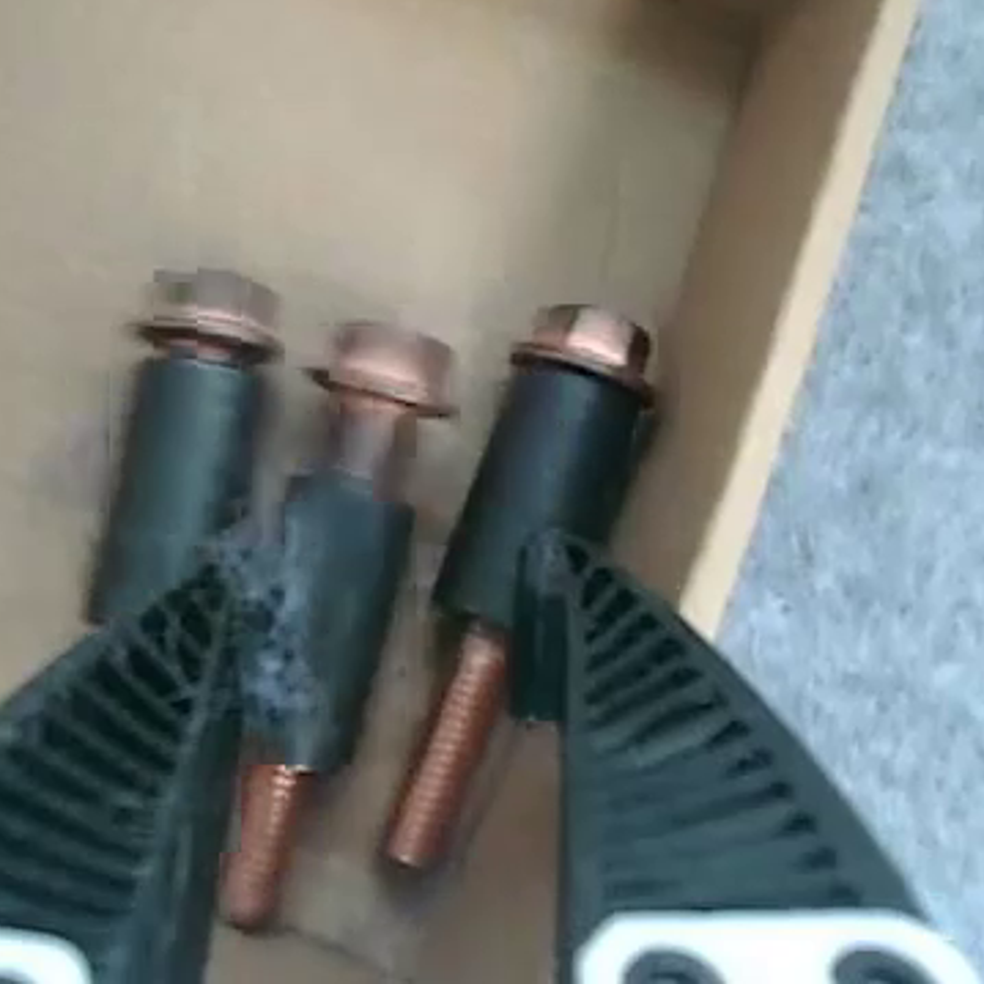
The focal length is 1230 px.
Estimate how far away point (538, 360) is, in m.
0.164
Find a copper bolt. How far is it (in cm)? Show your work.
Position in the image: (472, 703)
Edges: (408, 867), (499, 632)
Size in pixels = √((499 − 408)² + (867 − 632)²) = 252 px
Actual size ≈ 3.1 cm
Distance from the camera = focal length × actual size / size in pixels = 1230 × 3.1 / 252 = 15.1 cm
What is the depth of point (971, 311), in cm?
19.0
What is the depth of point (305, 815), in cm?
16.0
